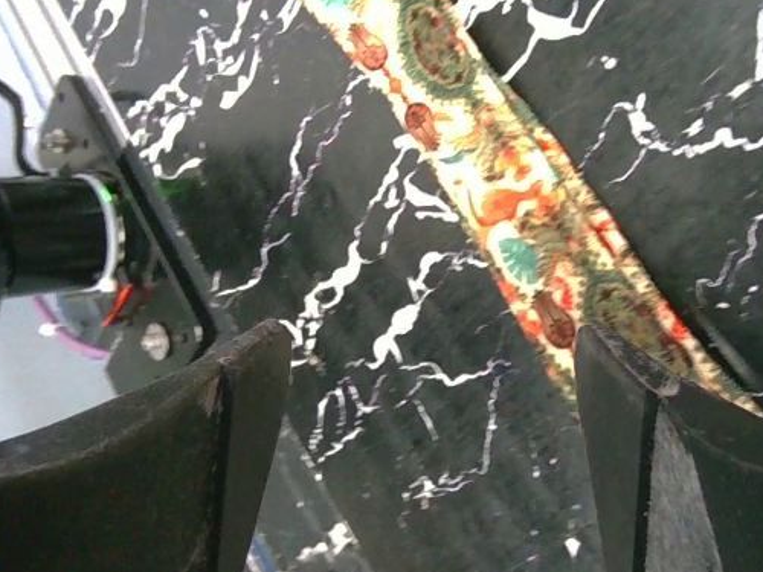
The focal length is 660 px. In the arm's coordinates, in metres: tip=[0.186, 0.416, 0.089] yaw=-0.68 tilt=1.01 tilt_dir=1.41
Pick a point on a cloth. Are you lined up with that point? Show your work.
Cloth: at (573, 279)
Spot straight below the gripper: (558, 310)
Gap right in the image ≈ 0.004 m
Gap up in the image ≈ 0.009 m
Image right, in the arm's axes = (cos(yaw), sin(yaw)) = (cos(-0.68), sin(-0.68)) = (0.778, -0.629)
Image up, in the arm's axes = (-sin(yaw), cos(yaw)) = (0.629, 0.778)
Move = gap right * image right + gap up * image up = 0.004 * (0.778, -0.629) + 0.009 * (0.629, 0.778) = (0.009, 0.004) m
Target = tip + move = (0.186, 0.416) + (0.009, 0.004) = (0.195, 0.420) m
Length of the move = sqrt(0.009^2 + 0.004^2) = 0.010 m
Lined up (within 0.02 m)? 0.010 < 0.02, so yes
